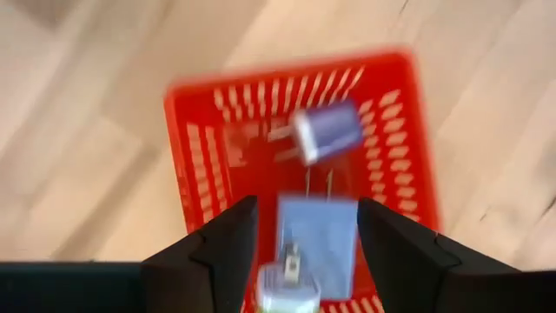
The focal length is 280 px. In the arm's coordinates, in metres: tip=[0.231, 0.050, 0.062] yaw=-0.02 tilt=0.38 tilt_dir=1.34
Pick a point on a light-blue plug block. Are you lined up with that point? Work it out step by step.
Light-blue plug block: at (317, 220)
Going straight down, the gripper lands at: (292, 196)
Offset right in the picture: about 0.013 m
Offset up in the picture: about -0.013 m
Picture right, in the arm's axes = (cos(yaw), sin(yaw)) = (cos(-0.02), sin(-0.02)) = (1.000, -0.020)
Picture up, in the arm's axes = (-sin(yaw), cos(yaw)) = (0.020, 1.000)
Move = offset right * picture right + offset up * picture up = 0.013 * (1.000, -0.020) + (-0.013) * (0.020, 1.000) = (0.013, -0.013) m
Goal = tip + move = (0.231, 0.050) + (0.013, -0.013) = (0.244, 0.037) m
Length of the move = sqrt(0.013^2 + (-0.013)^2) = 0.018 m
Lined up (within 0.02 m)? 0.018 < 0.02, so yes
